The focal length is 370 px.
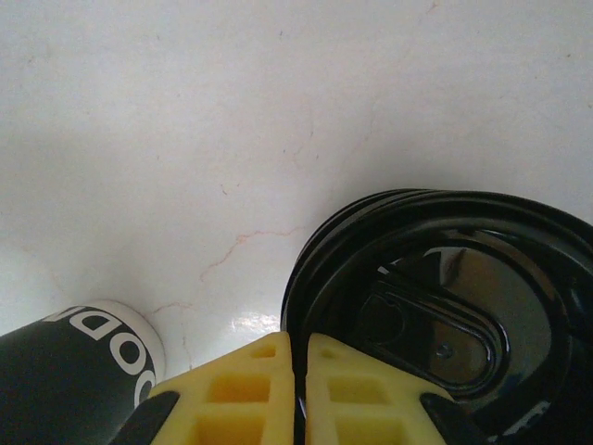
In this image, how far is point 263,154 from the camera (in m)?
0.15

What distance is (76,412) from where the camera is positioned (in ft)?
0.42

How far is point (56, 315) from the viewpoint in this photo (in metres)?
0.16

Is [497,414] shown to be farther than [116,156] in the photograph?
No

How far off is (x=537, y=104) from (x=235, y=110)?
113 millimetres

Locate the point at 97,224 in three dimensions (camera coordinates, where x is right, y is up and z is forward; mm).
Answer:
(-96, -1, 177)

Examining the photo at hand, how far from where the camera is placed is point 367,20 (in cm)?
13.3

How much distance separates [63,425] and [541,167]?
0.19 m

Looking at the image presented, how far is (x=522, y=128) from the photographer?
0.429 feet

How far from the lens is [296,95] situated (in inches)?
5.69

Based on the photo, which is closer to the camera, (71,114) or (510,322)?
(510,322)

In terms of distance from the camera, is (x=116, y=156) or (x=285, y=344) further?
(x=116, y=156)

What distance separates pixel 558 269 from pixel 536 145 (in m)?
0.07

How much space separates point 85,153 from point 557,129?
196 mm

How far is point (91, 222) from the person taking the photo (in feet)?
0.58

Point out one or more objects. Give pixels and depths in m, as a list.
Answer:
- top lid (445, 316): 0.098 m

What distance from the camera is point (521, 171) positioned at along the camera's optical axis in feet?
0.44

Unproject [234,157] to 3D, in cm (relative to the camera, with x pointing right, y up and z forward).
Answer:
(-2.5, 2.8, 15.5)
